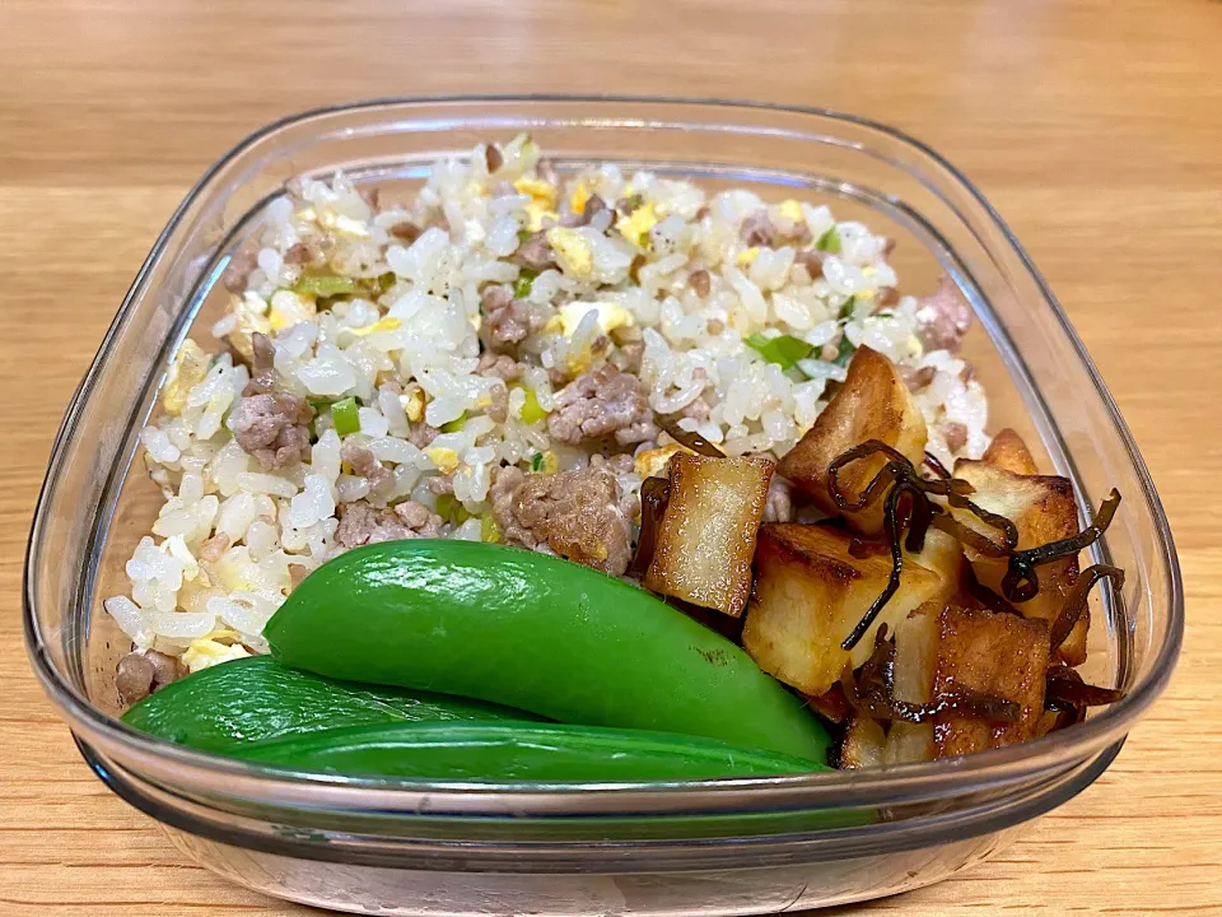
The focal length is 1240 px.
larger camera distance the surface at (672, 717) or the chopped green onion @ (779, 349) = chopped green onion @ (779, 349)
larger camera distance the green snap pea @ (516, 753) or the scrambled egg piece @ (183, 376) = scrambled egg piece
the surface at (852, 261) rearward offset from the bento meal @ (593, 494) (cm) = 5.5
